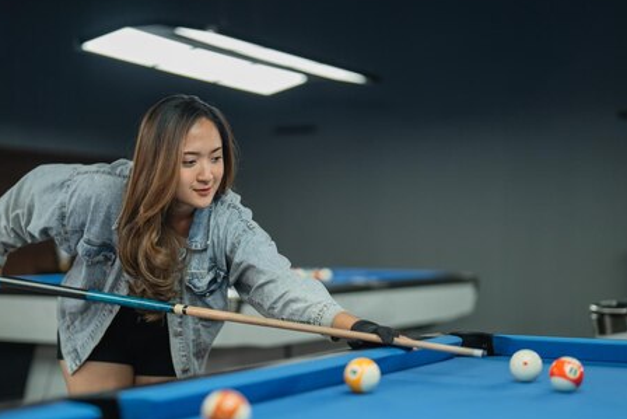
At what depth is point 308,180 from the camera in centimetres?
816

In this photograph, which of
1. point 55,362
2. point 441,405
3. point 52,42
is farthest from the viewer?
point 52,42

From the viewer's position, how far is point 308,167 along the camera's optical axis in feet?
26.8

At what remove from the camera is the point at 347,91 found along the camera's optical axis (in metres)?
7.99

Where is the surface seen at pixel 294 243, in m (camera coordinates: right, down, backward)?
(-0.19, 0.33, -8.24)

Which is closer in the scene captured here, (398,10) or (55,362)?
(55,362)

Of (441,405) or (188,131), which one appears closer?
(441,405)

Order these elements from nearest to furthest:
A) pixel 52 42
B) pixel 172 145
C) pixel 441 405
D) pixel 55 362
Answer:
pixel 441 405
pixel 172 145
pixel 55 362
pixel 52 42

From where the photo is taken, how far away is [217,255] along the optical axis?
2.11 metres

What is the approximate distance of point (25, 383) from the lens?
4565 mm

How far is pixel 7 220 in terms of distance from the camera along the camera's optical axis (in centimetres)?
214

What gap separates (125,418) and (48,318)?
264 centimetres

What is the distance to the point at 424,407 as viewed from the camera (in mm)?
1427

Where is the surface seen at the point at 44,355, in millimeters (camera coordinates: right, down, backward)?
(-1330, 718, -4053)

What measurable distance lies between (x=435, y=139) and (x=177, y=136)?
5.78 m

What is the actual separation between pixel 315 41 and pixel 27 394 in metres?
4.70

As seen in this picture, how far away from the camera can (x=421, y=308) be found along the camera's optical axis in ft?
16.5

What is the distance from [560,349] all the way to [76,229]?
4.03ft

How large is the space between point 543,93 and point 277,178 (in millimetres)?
2694

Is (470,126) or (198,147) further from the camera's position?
(470,126)

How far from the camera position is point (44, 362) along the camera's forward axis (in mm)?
4053

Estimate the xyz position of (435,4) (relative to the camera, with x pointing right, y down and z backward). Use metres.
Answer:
(1.09, -1.82, -7.47)

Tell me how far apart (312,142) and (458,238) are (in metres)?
1.74
